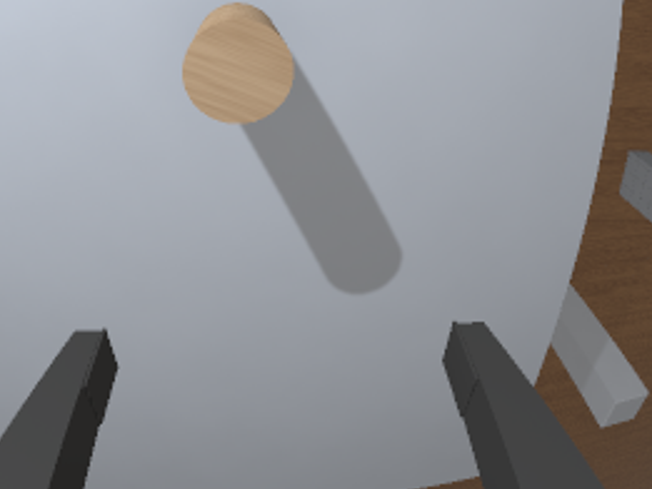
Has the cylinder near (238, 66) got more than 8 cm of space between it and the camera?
Yes.
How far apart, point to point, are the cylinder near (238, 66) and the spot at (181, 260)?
18 cm.
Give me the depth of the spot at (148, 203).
31 cm.
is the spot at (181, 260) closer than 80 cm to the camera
Yes.
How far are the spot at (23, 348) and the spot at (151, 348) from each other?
11 cm.
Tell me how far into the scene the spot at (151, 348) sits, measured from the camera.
37 cm.
